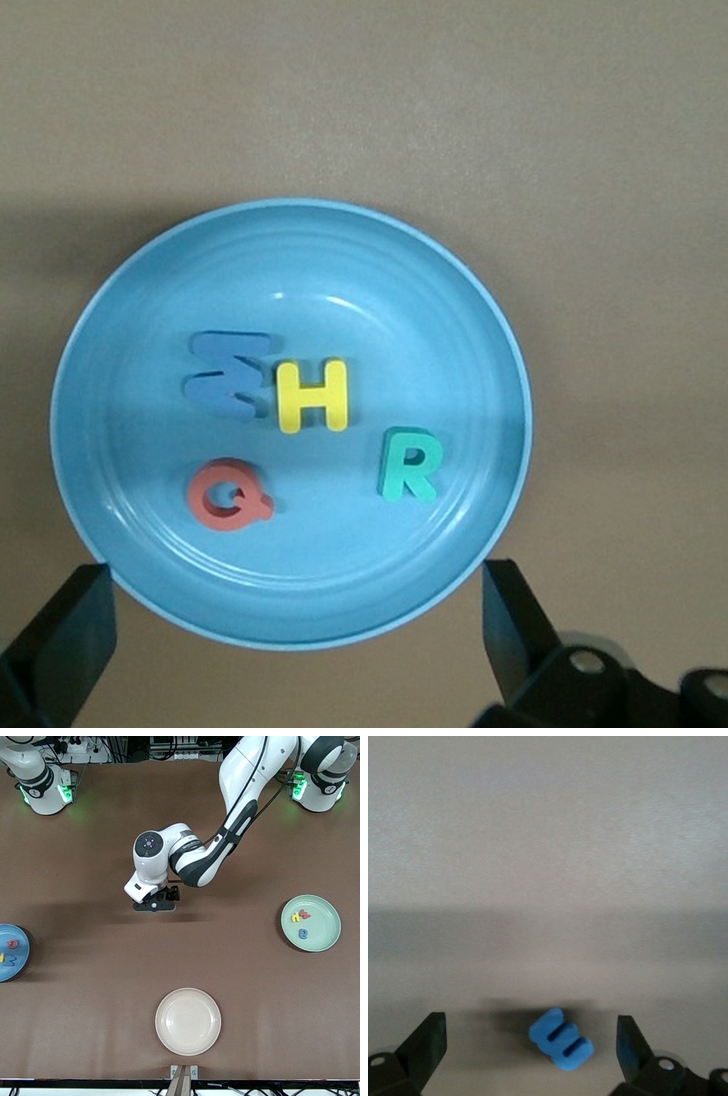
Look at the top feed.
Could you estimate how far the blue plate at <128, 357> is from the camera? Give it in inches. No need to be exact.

approx. 10 inches

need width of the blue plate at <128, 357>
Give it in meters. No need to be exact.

approx. 0.20 meters

